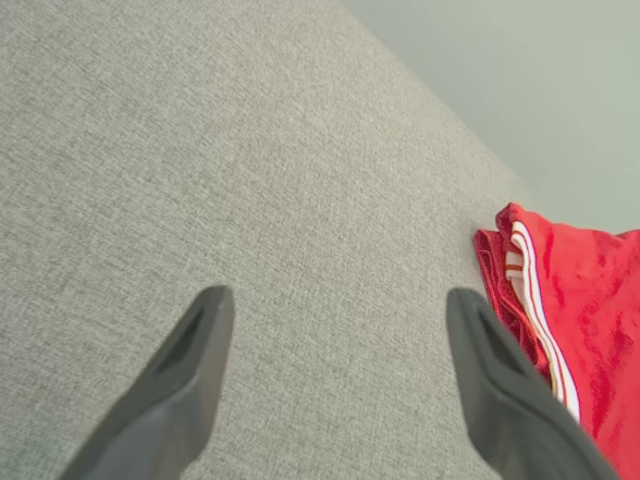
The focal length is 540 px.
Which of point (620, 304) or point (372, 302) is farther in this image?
point (620, 304)

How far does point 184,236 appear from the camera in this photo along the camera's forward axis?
19.1cm

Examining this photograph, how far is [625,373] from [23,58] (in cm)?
34.0

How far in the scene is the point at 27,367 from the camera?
0.144 meters

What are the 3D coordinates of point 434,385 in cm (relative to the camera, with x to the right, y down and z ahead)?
(5.5, 6.8, 24.4)

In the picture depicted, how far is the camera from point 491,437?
79mm

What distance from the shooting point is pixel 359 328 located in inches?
8.99

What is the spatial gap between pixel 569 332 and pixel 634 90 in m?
0.577

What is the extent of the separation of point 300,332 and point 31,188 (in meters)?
0.106

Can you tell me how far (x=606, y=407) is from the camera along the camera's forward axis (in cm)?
30.2

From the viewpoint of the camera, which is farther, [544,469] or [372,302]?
[372,302]

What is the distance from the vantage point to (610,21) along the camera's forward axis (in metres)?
0.682

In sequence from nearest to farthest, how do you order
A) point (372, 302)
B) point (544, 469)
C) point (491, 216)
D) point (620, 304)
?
point (544, 469), point (372, 302), point (620, 304), point (491, 216)

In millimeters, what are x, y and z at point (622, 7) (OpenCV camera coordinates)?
(378, -291, 667)

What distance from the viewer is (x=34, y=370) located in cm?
14.4

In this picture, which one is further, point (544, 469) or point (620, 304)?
point (620, 304)

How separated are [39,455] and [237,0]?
0.784 ft

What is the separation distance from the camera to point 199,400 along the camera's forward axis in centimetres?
7.9

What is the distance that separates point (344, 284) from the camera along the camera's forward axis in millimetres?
233

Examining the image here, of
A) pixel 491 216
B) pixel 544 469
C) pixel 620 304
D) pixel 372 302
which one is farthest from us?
pixel 491 216

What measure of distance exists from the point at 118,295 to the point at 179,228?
0.116ft

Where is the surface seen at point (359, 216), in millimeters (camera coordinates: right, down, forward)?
(20, -12, 262)

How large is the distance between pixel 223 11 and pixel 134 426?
9.68 inches
